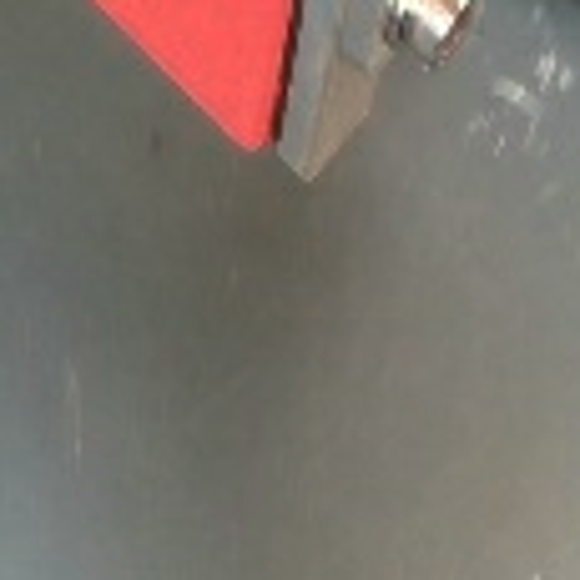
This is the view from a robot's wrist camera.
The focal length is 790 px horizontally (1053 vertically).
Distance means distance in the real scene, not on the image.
straight-line distance the point at (355, 199) to the point at (234, 179) ... 0.031 m
straight-line distance the point at (436, 421) to the point at (123, 400) ... 0.070 m
straight-line distance the point at (350, 259) to the point at (400, 441) ... 0.036 m
camera range to the point at (350, 259) ... 0.202 m
the point at (234, 179) distance from lens ... 0.207 m
depth at the point at (436, 421) ... 0.188 m
the point at (123, 400) depth from viewpoint ... 0.176 m
the point at (370, 552) depth from viewpoint ... 0.173 m
